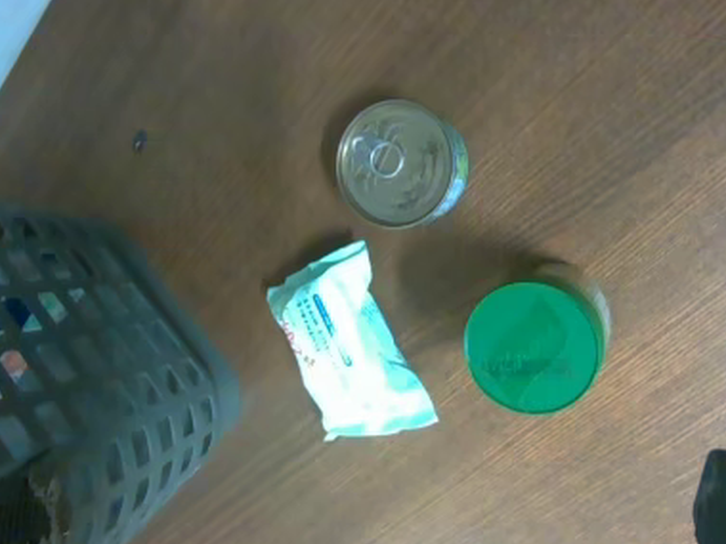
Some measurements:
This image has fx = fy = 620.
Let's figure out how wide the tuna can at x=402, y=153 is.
80mm.

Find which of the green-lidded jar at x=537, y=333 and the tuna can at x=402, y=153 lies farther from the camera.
The tuna can.

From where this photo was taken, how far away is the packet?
384mm.

